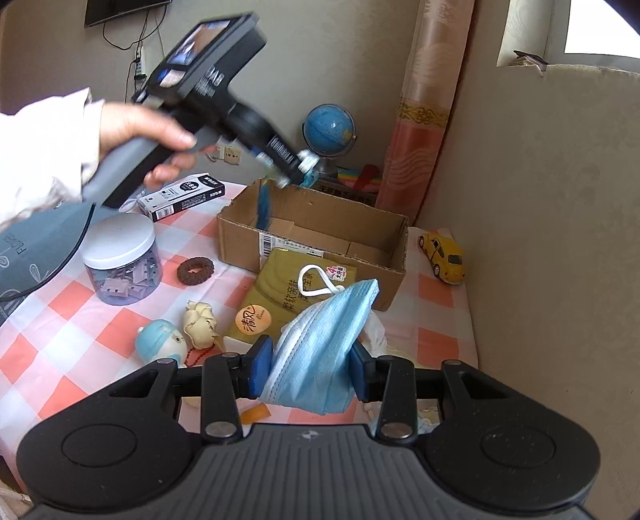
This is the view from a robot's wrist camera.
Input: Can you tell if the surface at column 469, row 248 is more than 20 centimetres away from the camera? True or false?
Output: True
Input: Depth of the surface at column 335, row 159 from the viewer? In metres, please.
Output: About 1.274 metres from the camera.
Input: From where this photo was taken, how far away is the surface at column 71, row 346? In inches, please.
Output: Estimated at 9.4 inches.
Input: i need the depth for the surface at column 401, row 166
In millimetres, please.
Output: Depth: 828 millimetres.
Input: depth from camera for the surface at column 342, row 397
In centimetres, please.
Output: 12.2 centimetres.
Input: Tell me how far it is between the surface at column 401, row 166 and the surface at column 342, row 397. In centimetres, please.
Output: About 84.1 centimetres apart.
